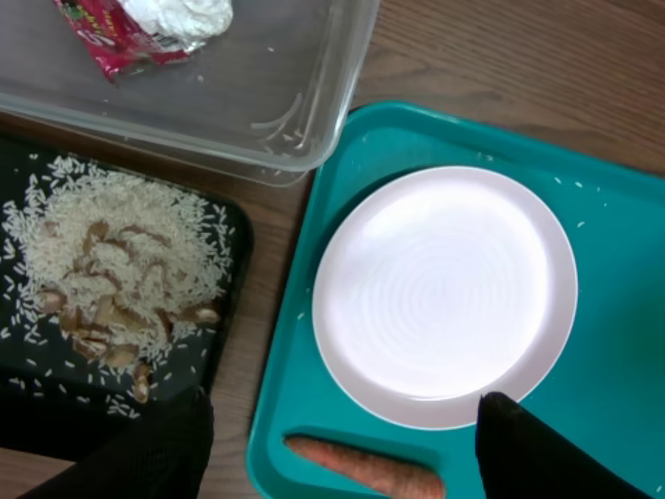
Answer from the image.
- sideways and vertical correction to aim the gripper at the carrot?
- 14mm right / 211mm down
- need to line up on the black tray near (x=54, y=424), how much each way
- 202mm left / 172mm down
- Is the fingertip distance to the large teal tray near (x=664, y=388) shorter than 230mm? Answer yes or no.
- no
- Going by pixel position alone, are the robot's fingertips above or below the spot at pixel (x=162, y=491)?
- above
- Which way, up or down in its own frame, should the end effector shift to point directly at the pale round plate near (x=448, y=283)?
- down
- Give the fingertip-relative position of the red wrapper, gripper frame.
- 116mm left / 64mm up / 190mm forward
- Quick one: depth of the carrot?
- roughly 327mm
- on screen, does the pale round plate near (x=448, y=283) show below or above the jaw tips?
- above
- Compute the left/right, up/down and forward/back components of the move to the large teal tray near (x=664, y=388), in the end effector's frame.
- 259mm right / 189mm down / 207mm forward
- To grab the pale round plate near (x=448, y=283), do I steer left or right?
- right
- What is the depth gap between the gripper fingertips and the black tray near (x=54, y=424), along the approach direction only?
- roughly 153mm
